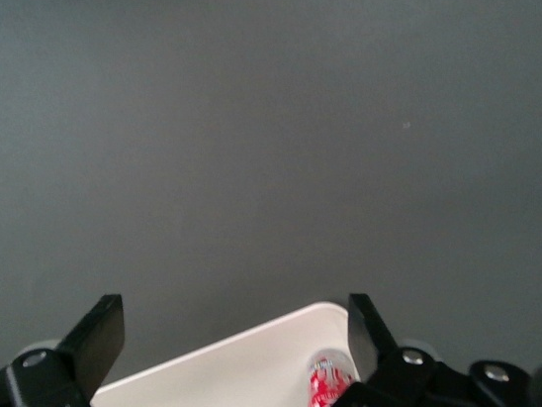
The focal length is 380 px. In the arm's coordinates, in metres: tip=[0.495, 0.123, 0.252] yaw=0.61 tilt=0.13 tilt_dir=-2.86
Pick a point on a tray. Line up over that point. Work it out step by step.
Tray: at (251, 362)
Going straight down, the gripper lands at: (277, 196)
Error right in the picture ≈ -0.033 m
Error up in the picture ≈ -0.194 m
Picture right, in the arm's axes = (cos(yaw), sin(yaw)) = (cos(0.61), sin(0.61)) = (0.820, 0.573)
Picture up, in the arm's axes = (-sin(yaw), cos(yaw)) = (-0.573, 0.820)
Move = error right × picture right + error up × picture up = -0.033 × (0.820, 0.573) + (-0.194) × (-0.573, 0.820) = (0.084, -0.178) m
Target = tip + move = (0.495, 0.123) + (0.084, -0.178) = (0.579, -0.055) m
Length of the move = √(0.084² + (-0.178)²) = 0.197 m
Lined up before moving (within 0.02 m)? 0.197 ≥ 0.02, so no
